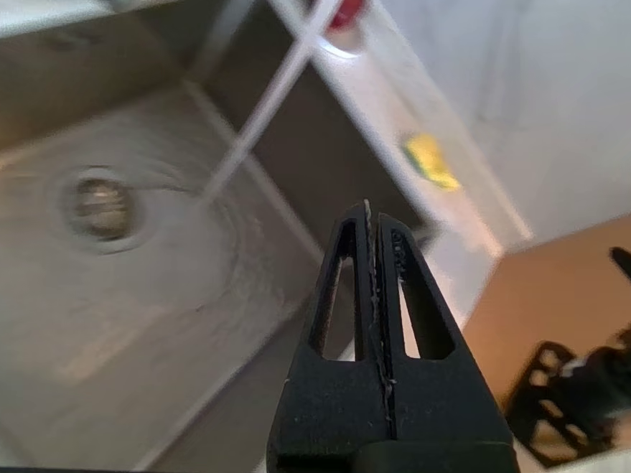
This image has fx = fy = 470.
<question>I want to know how far point (621, 147) is from the camera. Measure in inches. Digits only.</question>
<answer>22.4</answer>
<question>Does point (145, 142) lie farther from the camera than point (270, 376)? Reply YES or NO.</question>
<answer>YES.</answer>
<question>Quick one: depth of point (210, 253)? Measure in inches. Digits only.</question>
<answer>26.6</answer>
<question>For this image, determine the depth of point (258, 328). Measure in inches. Digits only.</question>
<answer>26.4</answer>
<question>What's the distance from my viewpoint to point (494, 234)? Measure in inches. Digits only.</question>
<answer>28.0</answer>
<question>Where along the depth axis is point (624, 187), counting from the camera? Measure in inches. Digits only.</question>
<answer>23.3</answer>
